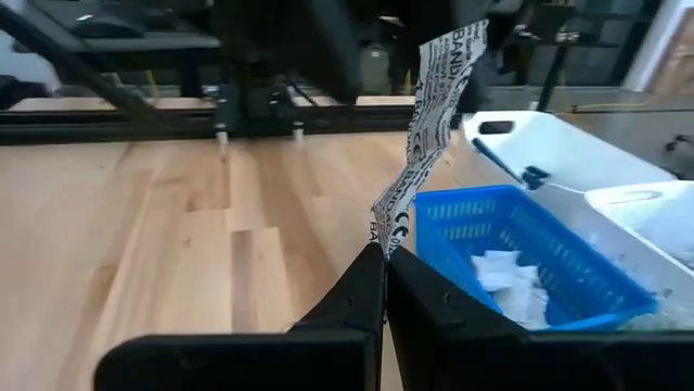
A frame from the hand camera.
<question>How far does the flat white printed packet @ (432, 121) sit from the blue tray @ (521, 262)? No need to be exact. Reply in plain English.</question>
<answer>Measured point to point, the blue tray @ (521, 262) and the flat white printed packet @ (432, 121) are 274 mm apart.</answer>
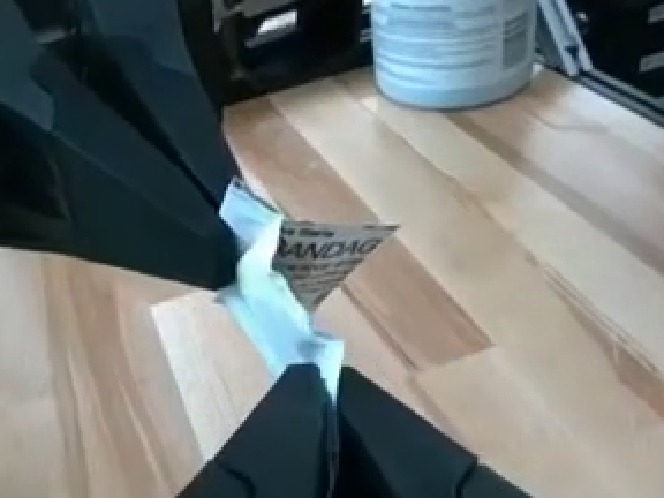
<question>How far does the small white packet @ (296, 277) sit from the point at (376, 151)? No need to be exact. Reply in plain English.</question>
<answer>Measured point to point, the point at (376, 151) and the small white packet @ (296, 277) are 374 mm apart.</answer>
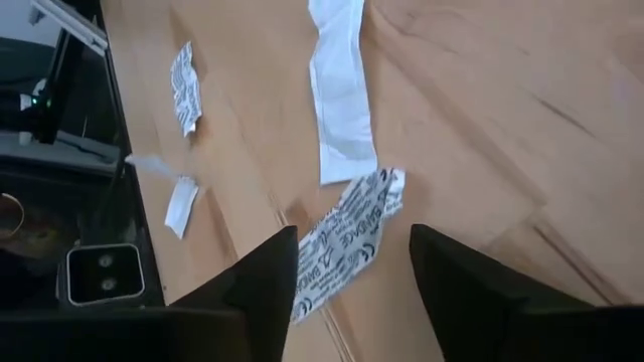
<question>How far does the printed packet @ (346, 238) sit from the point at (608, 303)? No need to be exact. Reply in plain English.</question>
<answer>Measured point to point, the point at (608, 303) and the printed packet @ (346, 238) are 80 mm apart.</answer>
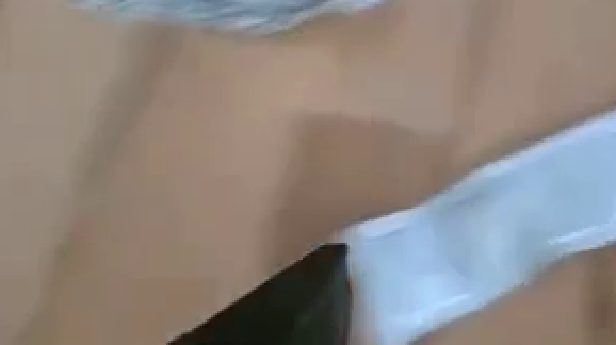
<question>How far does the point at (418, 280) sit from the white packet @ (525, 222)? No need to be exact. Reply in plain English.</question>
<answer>Measured point to point, the white packet @ (525, 222) and the point at (418, 280) are 28 mm apart.</answer>
